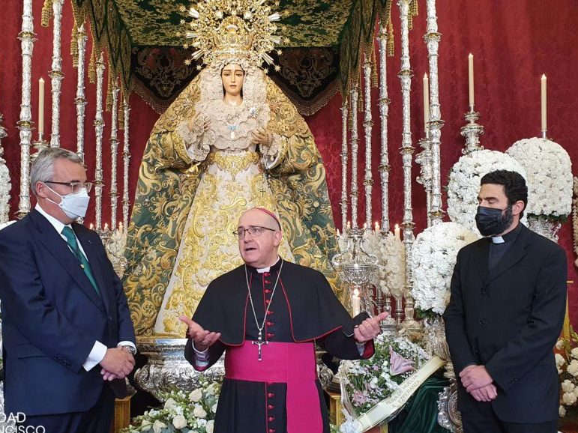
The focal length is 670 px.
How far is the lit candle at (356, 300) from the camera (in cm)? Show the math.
Edge pixels: (354, 287), (356, 315)
Physical span ≈ 19.5 cm
Span in pixels = sqrt((356 - 354)^2 + (315 - 287)^2) = 28 px
Distance = focal length * physical span / span in pixels = 670 * 19.5 / 28 = 466.6 cm
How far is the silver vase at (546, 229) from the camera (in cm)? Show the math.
Edge pixels: (527, 220), (559, 231)
Physical span ≈ 28.3 cm
Span in pixels = sqrt((559 - 527)^2 + (231 - 220)^2) = 34 px
Distance = focal length * physical span / span in pixels = 670 * 28.3 / 34 = 557.7 cm
